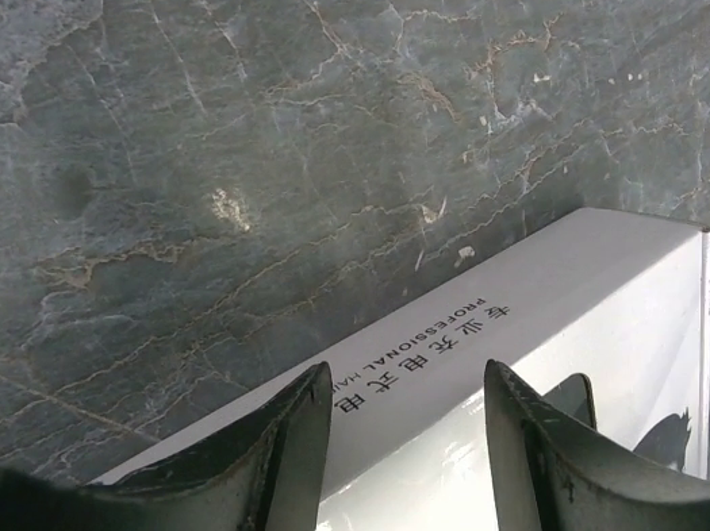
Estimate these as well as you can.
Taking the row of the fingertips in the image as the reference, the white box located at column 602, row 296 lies above it.
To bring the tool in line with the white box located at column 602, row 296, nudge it right.
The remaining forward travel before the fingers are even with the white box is 37mm.
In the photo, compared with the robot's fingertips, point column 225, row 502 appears lower.
